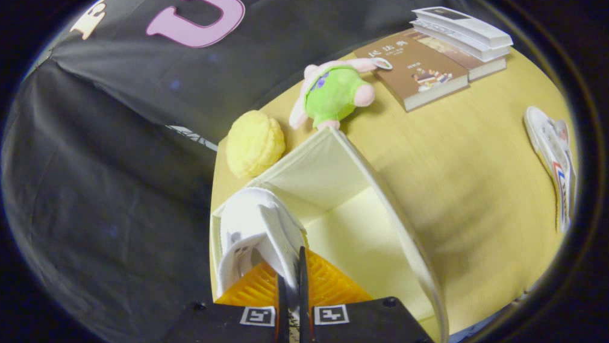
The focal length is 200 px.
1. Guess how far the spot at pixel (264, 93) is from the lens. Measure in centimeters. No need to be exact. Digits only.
73
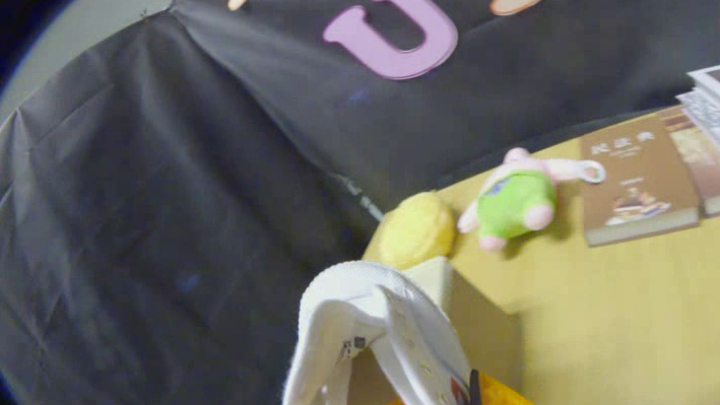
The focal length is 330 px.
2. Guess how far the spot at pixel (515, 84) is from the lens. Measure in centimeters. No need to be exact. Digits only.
70
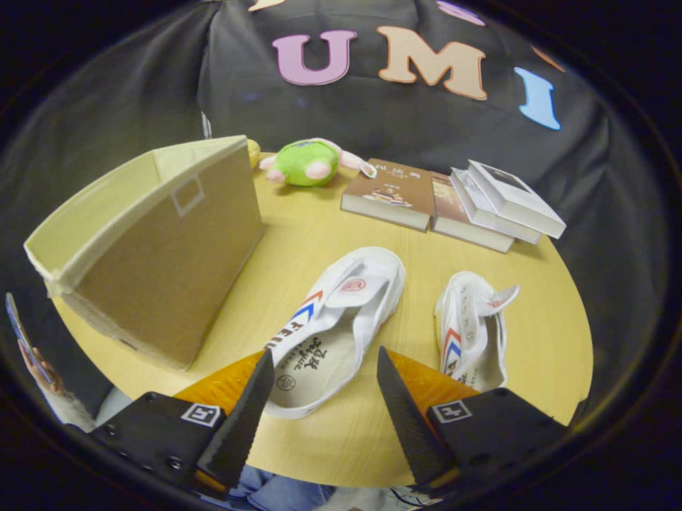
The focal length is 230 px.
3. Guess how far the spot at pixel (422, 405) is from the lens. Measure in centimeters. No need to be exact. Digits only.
7
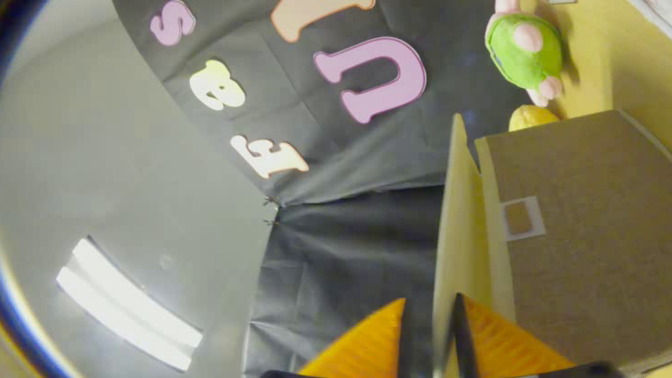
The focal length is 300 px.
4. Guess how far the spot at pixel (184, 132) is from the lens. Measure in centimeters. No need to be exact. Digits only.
146
